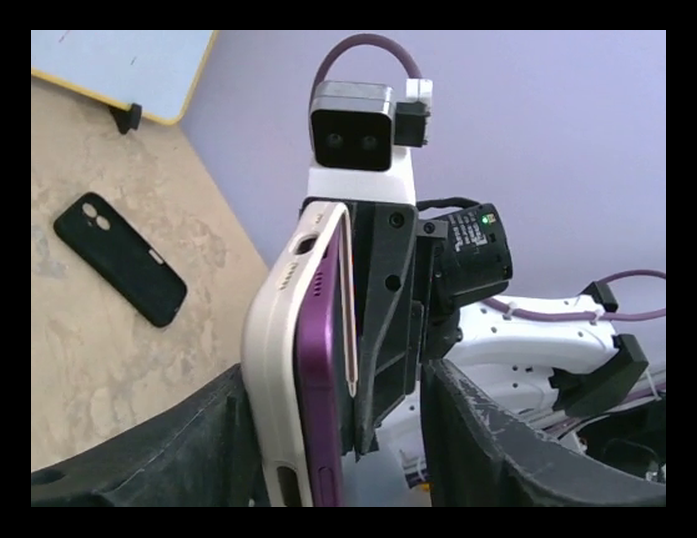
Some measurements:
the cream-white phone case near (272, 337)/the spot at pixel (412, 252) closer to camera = cream-white phone case near (272, 337)
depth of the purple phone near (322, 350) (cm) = 11.9
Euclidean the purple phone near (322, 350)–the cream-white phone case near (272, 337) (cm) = 1.1
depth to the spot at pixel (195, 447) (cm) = 9.0
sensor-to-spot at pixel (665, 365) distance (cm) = 75.4
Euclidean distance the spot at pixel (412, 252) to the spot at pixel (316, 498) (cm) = 14.8
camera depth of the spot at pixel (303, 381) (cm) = 12.2
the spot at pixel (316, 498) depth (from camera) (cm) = 14.2
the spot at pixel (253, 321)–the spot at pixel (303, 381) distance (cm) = 1.8
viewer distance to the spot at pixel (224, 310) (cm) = 68.9
